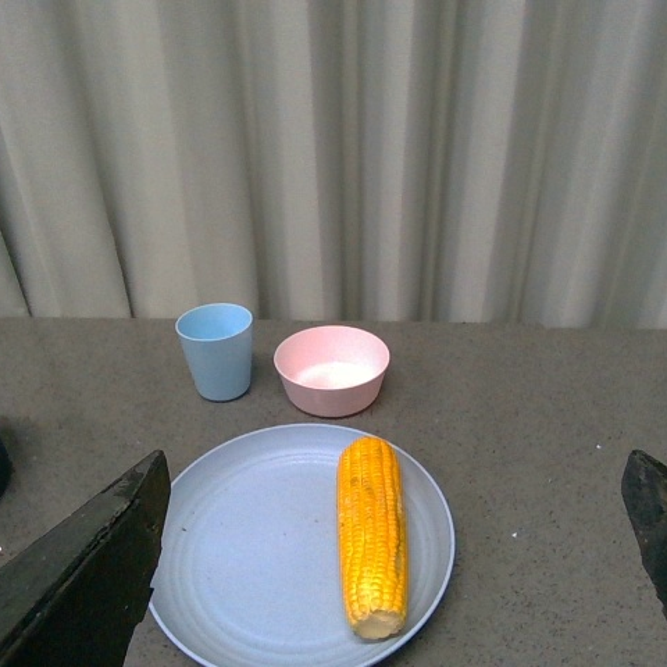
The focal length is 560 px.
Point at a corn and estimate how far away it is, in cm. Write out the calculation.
Location: (368, 480)
Opposite edges: (340, 539), (406, 536)
Span in the image = sqrt((406 - 340)^2 + (539 - 536)^2) = 66 px
Actual span ≈ 4.5 cm
Depth = focal length * actual span / span in the image = 560 * 4.5 / 66 = 38.2 cm
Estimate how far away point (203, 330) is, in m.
0.59
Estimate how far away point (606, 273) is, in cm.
70.0
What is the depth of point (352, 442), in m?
0.48
